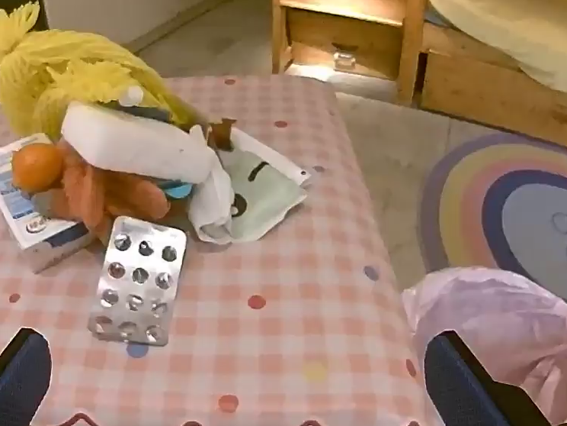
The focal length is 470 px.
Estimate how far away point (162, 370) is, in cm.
28.9
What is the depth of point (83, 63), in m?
0.337
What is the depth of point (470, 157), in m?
1.208
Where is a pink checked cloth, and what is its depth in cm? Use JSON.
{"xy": [290, 356], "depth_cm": 29.4}
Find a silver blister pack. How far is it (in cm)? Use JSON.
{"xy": [138, 281], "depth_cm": 33.6}
